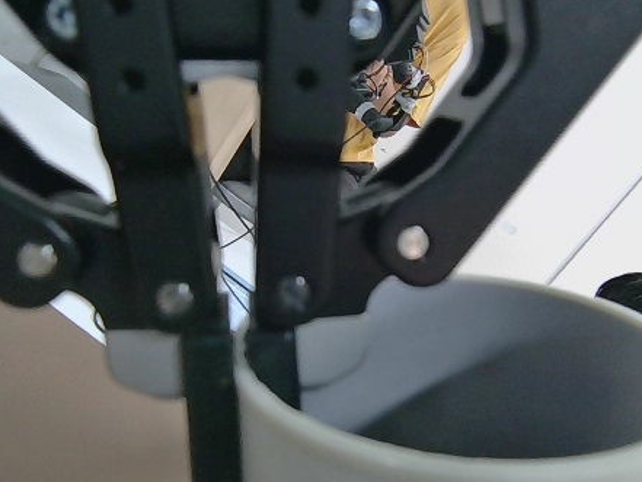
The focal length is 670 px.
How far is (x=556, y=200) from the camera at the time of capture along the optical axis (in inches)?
92.54

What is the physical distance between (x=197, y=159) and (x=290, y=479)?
44 mm

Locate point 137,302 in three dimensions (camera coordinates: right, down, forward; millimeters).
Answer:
(-26, 9, 96)

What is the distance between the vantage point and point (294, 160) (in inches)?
3.45

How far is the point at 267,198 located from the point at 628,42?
4.9 cm

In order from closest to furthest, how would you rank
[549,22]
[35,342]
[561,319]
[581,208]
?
[549,22]
[561,319]
[35,342]
[581,208]

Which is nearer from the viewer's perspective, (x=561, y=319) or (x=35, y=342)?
(x=561, y=319)

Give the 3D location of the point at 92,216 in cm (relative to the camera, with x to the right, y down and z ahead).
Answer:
(-3.2, -0.3, 9.6)

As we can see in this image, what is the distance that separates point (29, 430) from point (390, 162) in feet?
1.62

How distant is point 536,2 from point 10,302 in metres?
0.08

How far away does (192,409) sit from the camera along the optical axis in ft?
0.33

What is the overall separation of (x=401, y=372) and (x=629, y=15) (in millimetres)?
83

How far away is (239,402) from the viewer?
97 mm

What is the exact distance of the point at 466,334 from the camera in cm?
13.8

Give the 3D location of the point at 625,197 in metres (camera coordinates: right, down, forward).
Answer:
(1.055, -0.152, 2.294)

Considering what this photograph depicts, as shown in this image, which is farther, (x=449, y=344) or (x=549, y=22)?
(x=449, y=344)

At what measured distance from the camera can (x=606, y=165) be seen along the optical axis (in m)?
2.29

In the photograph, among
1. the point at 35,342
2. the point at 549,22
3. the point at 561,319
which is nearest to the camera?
the point at 549,22

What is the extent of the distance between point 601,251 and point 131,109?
248.6 centimetres

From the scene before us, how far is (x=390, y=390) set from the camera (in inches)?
5.52

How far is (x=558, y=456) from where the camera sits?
0.428 ft

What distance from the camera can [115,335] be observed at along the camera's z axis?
0.10 meters

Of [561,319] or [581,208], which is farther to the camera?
[581,208]
